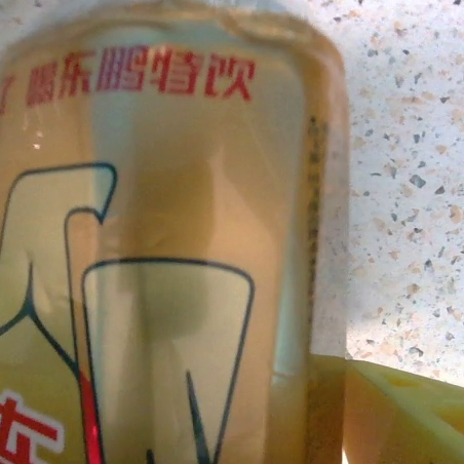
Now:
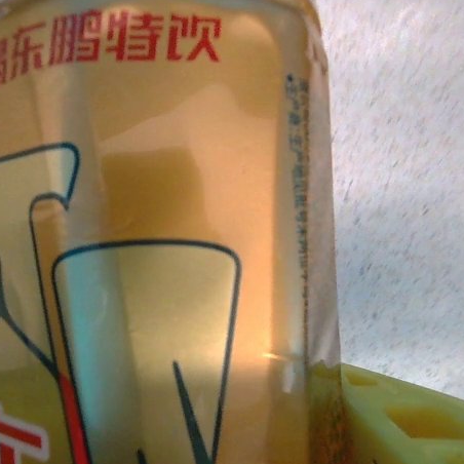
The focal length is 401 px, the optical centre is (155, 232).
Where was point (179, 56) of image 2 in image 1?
moved
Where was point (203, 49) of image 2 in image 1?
moved
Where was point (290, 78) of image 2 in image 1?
moved
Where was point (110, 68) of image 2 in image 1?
moved
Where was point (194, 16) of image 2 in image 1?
moved
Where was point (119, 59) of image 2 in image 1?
moved
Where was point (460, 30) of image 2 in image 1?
out of view
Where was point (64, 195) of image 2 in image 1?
moved
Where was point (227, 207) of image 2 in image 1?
moved
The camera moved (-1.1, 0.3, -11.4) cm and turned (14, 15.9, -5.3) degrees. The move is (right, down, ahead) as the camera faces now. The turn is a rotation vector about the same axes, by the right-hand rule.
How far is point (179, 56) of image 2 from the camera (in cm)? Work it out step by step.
In image 1: it moved, so can't triangulate
Depth by eye ≈ 5.8 cm
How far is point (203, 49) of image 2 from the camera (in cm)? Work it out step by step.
In image 1: it moved, so can't triangulate
Depth by eye ≈ 5.8 cm
